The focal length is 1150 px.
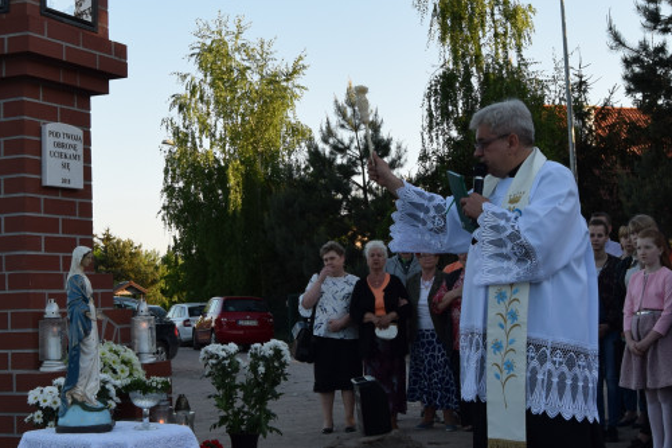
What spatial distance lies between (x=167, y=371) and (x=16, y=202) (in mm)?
1453

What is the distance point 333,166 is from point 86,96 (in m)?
29.0

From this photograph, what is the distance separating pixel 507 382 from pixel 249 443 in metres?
2.18

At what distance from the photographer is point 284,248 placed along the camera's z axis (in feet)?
114

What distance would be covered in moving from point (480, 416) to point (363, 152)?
98.1 feet

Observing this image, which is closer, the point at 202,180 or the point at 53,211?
the point at 53,211

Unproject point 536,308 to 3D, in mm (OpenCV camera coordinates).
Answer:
(925, 389, 5344)

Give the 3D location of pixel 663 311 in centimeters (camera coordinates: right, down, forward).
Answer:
(240, 64, 855)

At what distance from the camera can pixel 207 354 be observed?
7.31m

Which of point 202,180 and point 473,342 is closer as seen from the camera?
point 473,342

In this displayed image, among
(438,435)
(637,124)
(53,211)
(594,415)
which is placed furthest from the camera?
(637,124)

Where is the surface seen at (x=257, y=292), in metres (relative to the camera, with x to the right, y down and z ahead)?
(-2.53, 2.20, 36.94)

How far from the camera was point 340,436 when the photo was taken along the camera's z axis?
33.5 feet

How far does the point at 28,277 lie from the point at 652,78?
50.9 ft

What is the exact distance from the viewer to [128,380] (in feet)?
20.1

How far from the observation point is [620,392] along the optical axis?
10.8 meters

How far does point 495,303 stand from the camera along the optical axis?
554cm

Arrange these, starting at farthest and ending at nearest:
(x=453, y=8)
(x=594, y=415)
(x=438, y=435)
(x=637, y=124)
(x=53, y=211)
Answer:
(x=453, y=8), (x=637, y=124), (x=438, y=435), (x=53, y=211), (x=594, y=415)

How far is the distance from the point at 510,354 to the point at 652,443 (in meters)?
4.41

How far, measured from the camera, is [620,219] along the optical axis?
89.5 ft

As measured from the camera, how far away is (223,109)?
1479 inches

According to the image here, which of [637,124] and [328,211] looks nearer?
[637,124]

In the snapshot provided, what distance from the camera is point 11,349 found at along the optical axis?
6118 millimetres
